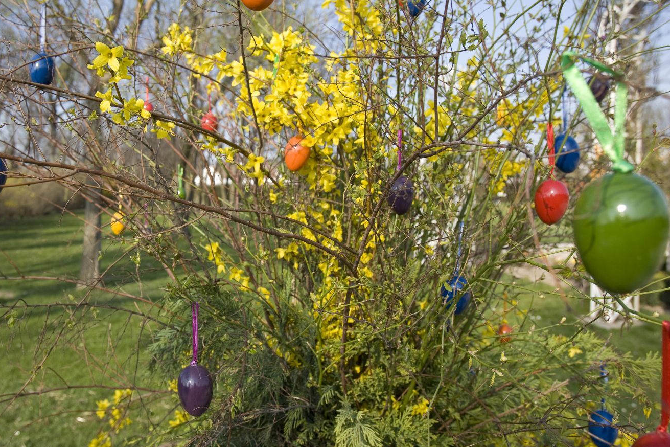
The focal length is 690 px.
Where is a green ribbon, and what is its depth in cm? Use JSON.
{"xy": [595, 110], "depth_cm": 34.6}
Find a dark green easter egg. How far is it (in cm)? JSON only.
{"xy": [621, 230], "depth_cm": 36.3}
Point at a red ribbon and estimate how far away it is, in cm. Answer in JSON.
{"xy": [668, 373], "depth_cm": 40.0}
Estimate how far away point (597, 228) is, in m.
0.372
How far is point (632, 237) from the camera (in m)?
0.360
